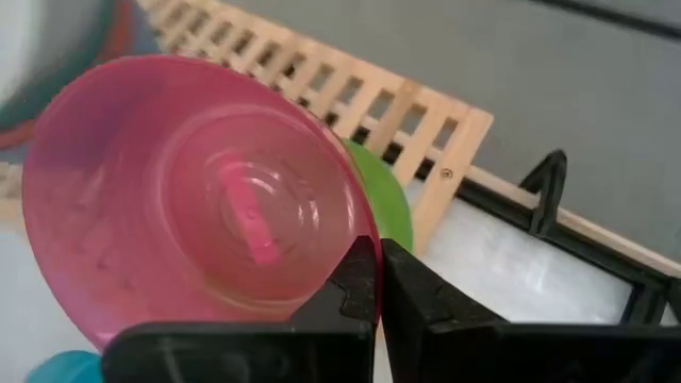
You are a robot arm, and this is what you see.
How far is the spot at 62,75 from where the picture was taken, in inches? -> 7.3in
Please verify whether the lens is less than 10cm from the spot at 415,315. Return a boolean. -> true
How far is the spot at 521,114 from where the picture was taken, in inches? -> 52.1in
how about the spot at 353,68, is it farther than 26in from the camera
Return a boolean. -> false
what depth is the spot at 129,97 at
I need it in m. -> 0.118m
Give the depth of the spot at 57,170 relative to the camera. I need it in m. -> 0.127m
